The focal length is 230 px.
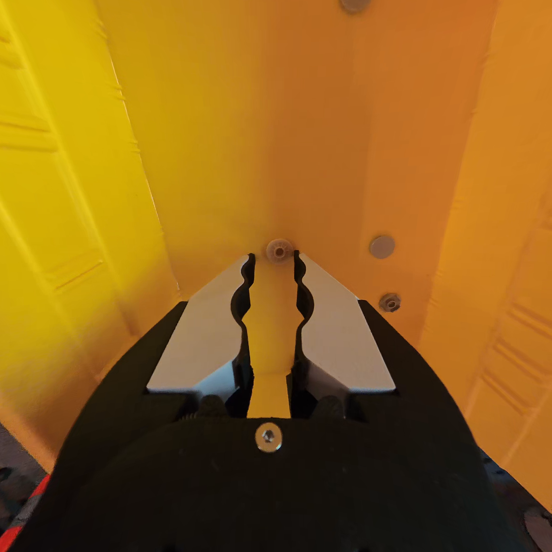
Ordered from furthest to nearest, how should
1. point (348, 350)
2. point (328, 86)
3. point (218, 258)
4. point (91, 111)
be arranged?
point (218, 258)
point (328, 86)
point (91, 111)
point (348, 350)

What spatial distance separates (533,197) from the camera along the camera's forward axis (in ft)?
0.34

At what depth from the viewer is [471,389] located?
5.84 inches

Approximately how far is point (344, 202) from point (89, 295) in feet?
0.45

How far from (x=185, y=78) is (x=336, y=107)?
0.254 feet

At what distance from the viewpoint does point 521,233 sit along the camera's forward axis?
0.11 m

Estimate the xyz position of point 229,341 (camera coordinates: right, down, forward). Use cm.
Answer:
(-1.5, 2.2, 7.7)

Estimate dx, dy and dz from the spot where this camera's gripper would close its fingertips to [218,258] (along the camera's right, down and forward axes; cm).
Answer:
(-3.8, 0.2, 0.2)

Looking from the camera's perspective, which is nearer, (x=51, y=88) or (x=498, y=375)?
(x=51, y=88)

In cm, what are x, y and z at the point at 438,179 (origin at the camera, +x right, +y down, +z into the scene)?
(9.7, -5.8, 13.8)

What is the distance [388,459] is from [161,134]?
0.16 metres

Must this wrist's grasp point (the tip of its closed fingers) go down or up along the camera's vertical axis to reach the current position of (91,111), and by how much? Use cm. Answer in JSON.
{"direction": "up", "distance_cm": 5.5}

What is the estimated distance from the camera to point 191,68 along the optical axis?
0.369 ft

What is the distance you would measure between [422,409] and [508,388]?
0.12 meters

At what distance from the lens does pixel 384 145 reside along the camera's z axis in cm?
13.0

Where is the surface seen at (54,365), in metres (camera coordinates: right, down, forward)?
(-0.077, 0.031, 0.080)

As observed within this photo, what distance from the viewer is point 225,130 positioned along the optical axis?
12.4 centimetres

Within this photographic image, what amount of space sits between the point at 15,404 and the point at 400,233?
191 mm

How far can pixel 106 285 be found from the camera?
10.3 centimetres

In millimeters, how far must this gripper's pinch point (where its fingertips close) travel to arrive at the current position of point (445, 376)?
153

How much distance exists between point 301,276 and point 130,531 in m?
0.10

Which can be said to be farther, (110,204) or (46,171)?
(110,204)

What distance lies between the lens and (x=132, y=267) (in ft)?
0.39

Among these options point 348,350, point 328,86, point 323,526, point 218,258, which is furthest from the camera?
point 218,258

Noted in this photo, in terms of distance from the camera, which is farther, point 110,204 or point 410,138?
point 410,138

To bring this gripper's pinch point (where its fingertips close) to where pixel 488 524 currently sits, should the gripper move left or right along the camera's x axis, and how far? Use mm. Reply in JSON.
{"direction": "right", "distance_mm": 39}

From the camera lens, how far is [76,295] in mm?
89
